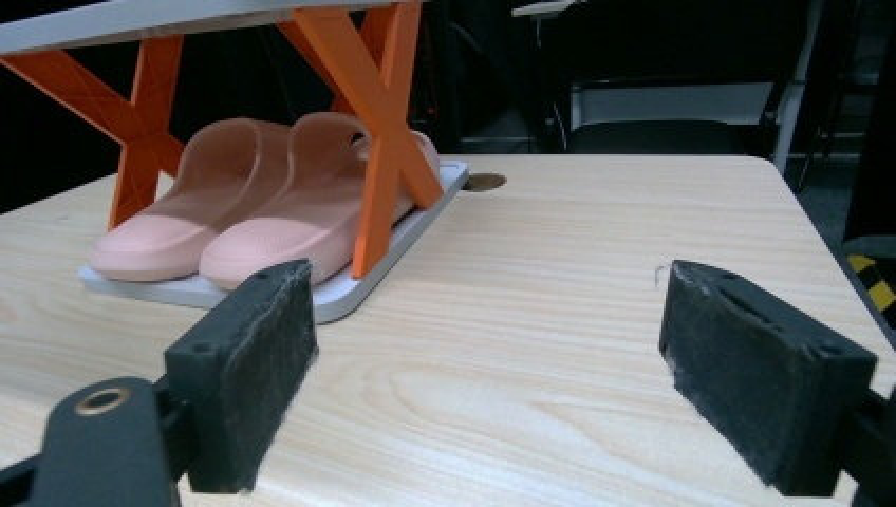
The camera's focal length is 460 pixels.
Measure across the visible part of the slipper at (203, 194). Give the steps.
Actual size ≈ 17.1 cm
Edges: (116, 277), (277, 124)
Size in the image = sqrt((277 - 116)^2 + (277 - 124)^2) = 222 px
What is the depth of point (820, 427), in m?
0.063
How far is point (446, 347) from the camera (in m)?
0.237
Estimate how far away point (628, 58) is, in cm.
86.6
